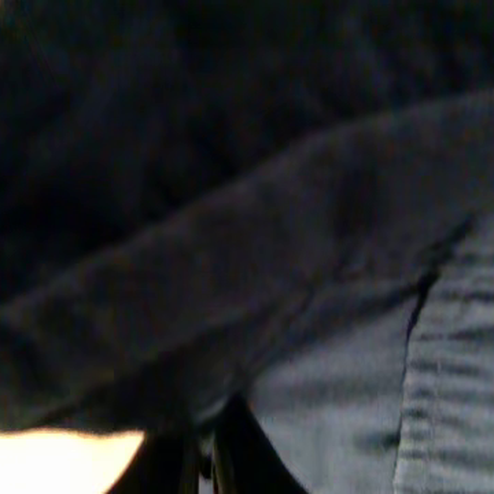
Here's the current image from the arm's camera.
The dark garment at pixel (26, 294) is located 4.3cm from the end effector's fingertips.
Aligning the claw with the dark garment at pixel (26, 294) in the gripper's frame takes 3.6cm left and 2.3cm up.
